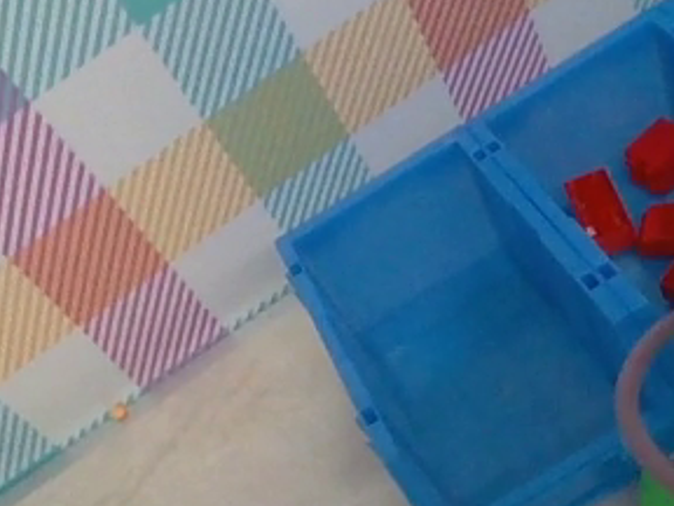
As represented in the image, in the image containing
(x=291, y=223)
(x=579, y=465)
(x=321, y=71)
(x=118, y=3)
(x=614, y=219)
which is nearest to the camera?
(x=579, y=465)

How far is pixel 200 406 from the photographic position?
728mm

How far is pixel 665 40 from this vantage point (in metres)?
0.613

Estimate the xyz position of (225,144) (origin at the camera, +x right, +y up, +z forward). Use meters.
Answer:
(-0.084, 0.082, 0.692)

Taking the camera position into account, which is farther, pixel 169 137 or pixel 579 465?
pixel 169 137

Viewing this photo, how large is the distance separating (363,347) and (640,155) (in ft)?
0.788

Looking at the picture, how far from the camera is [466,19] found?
28.35 inches

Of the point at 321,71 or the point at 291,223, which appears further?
the point at 291,223

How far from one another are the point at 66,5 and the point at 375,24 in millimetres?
227

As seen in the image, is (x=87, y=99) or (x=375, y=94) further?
(x=375, y=94)

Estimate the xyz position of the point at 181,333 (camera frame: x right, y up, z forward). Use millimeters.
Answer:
(-131, -68, 772)

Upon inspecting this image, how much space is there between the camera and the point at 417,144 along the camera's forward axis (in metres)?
0.766

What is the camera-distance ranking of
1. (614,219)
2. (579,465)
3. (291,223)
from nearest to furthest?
(579,465) → (614,219) → (291,223)

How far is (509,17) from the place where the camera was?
73.6 cm

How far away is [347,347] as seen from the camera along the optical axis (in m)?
0.570

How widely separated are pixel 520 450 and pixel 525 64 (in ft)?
1.111

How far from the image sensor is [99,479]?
2.366ft

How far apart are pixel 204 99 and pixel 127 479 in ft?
0.975

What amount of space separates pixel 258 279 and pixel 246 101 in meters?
0.164

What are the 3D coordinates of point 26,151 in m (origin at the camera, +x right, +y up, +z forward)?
(-0.214, 0.070, 0.629)

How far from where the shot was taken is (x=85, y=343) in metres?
0.737

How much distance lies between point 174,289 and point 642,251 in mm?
360

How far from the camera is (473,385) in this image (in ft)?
2.053
